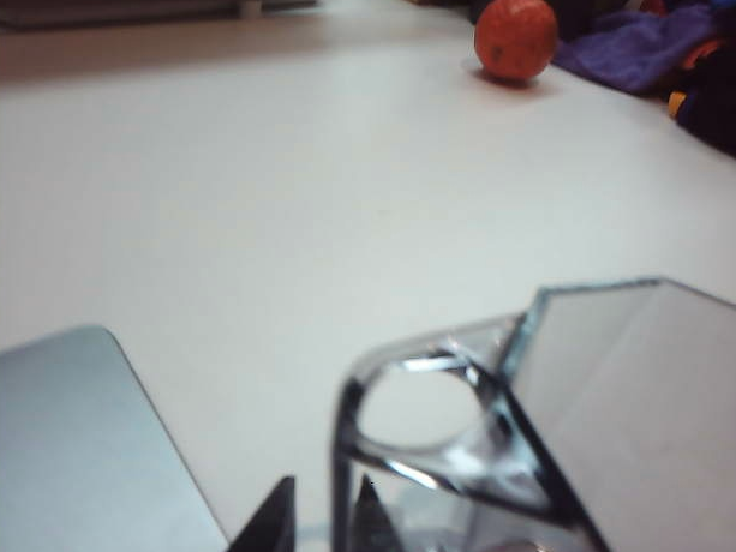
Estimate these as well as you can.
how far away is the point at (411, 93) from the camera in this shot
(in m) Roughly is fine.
From the lens, the point at (411, 93) is about 0.48m away.

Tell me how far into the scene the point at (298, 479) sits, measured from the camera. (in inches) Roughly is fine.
The distance from the camera to the point at (298, 479) is 7in.

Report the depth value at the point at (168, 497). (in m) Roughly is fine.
Measured from the camera, the point at (168, 497) is 0.15m away.

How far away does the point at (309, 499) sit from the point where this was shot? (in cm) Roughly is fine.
The distance between the lens and the point at (309, 499) is 18cm.

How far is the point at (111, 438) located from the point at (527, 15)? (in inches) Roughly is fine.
The segment joining the point at (111, 438) and the point at (527, 15) has a length of 19in.

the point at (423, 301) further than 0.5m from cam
No

